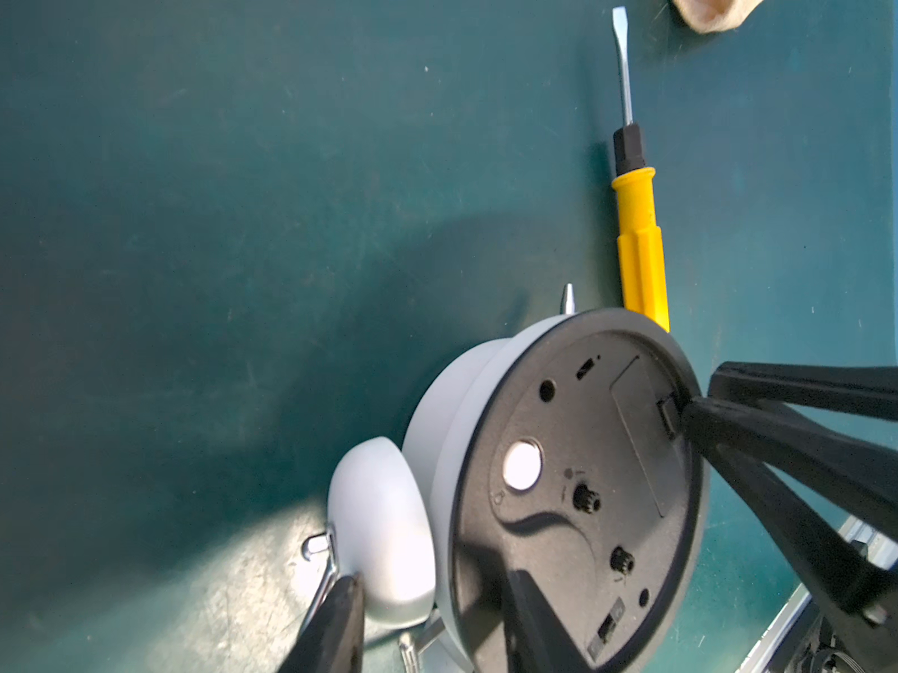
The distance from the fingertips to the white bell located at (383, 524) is 1.9 cm.
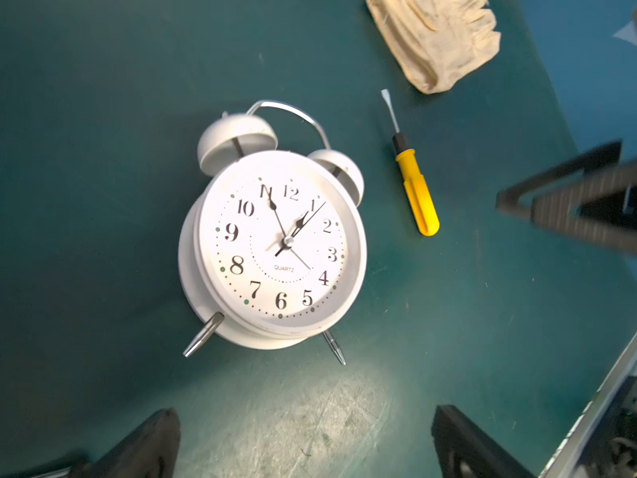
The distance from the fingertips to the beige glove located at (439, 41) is 40.1 cm.
